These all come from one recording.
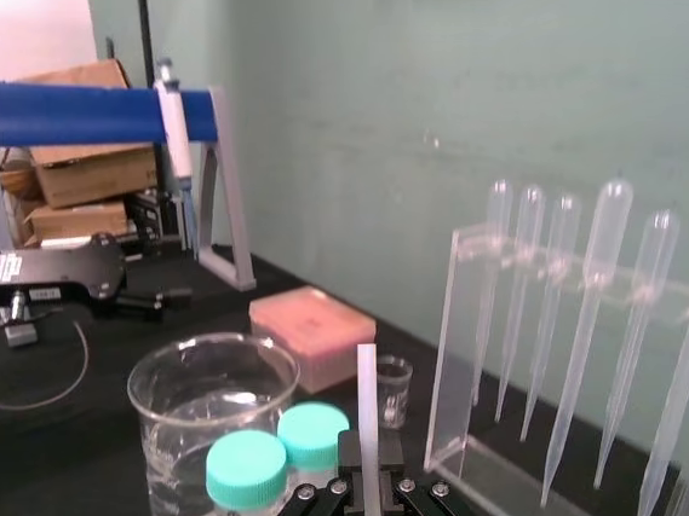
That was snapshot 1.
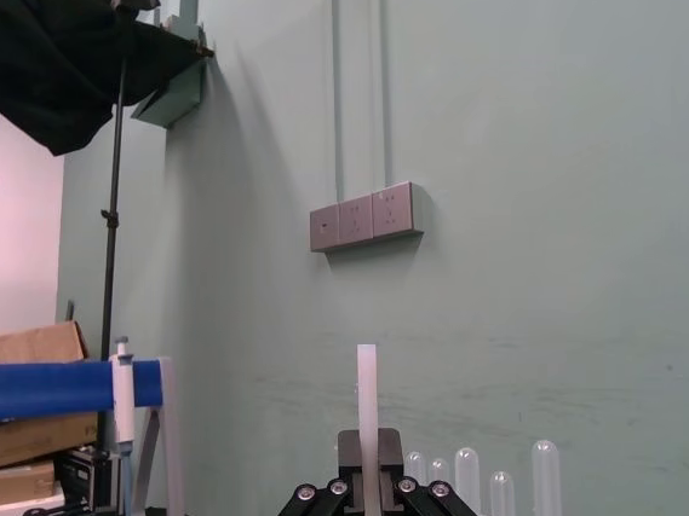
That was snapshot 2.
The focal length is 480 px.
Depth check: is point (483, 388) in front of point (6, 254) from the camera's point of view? yes
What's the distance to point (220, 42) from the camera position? From where the picture was taken, point (220, 42) is about 143.8 cm away.
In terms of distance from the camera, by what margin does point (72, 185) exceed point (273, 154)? Point (72, 185) is farther from the camera than point (273, 154) by 124.5 cm.
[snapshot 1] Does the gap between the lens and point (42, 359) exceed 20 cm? yes
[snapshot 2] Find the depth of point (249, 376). Judging by eye, point (249, 376) is 115.8 cm from the camera.
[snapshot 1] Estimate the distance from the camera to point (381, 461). The range from the camera to point (381, 461) is 15.2 cm.
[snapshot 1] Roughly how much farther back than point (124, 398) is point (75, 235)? The distance from the camera to point (75, 235) exceeds that to point (124, 398) by 120.9 cm.
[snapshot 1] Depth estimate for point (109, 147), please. Relative to the camera, point (109, 147) sits at a depth of 168.0 cm.
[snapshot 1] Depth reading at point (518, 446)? The distance between the lens and point (518, 446) is 39.4 cm.
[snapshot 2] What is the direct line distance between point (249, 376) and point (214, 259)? Point (249, 376) and point (214, 259) sit about 35.4 cm from each other.
